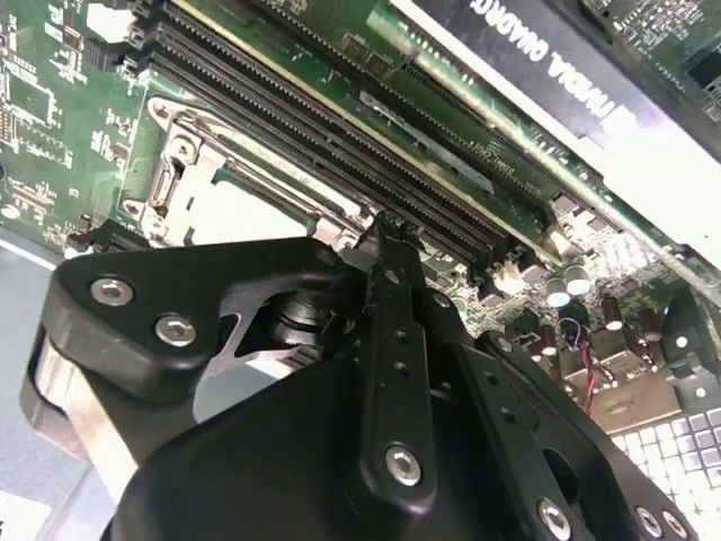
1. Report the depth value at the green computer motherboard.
Its depth is about 6.8 in.
